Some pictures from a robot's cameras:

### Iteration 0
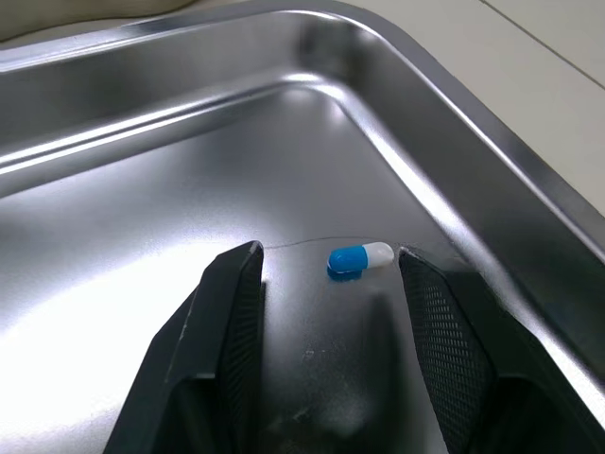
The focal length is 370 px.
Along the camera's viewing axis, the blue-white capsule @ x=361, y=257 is 10.9 cm out.
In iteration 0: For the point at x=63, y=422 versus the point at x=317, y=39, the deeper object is the point at x=317, y=39.
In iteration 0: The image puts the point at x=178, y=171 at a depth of 12.8 cm.

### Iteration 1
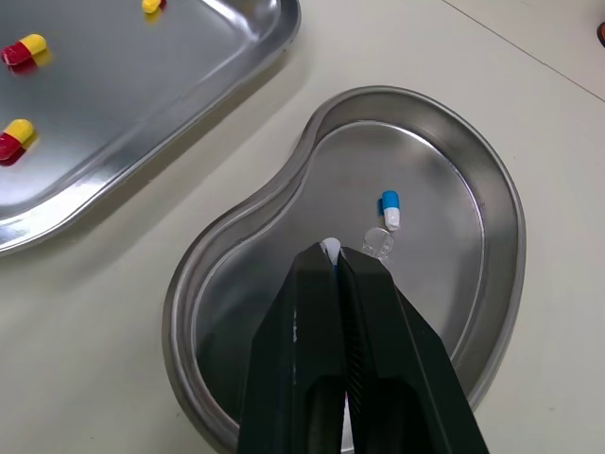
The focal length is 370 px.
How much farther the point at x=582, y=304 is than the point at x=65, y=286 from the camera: 4.4 cm.
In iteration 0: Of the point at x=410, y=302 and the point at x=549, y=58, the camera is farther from the point at x=549, y=58.
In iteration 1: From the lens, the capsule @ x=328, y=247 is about 9.4 cm away.
